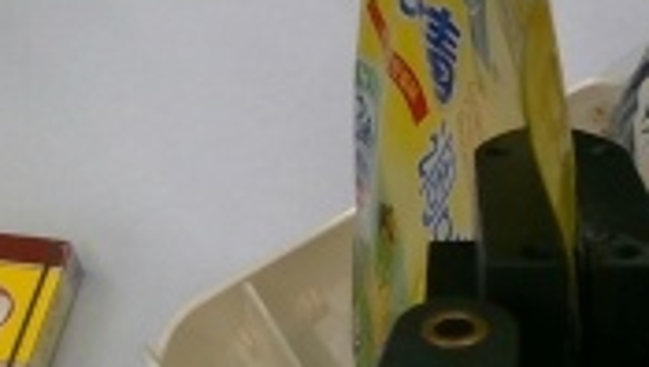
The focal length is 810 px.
Q: Estimate the real-world distance between the point at 350,227 and the point at 12,57. In millimetres, please.
A: 190
Q: what is the distance from camera to the point at 50,5 minus the distance to the point at 461,142
In millimetres, please.
A: 289
Q: Which is closer to where the photo was taken from, the point at 350,227 or the point at 83,205?
A: point at 350,227
Q: If I'm looking through this camera, how far away is the point at 213,135 in millimetres?
A: 374
Q: Give the depth of the point at 239,16 relative to the camera. In millimetres, please.
A: 412
Q: Would you say the point at 12,57 sits under 300 millimetres away from the camera? Return a boolean.
A: false
Q: What is the true 3D distance from the point at 239,16 to the point at 213,135 in millimetres?
A: 72
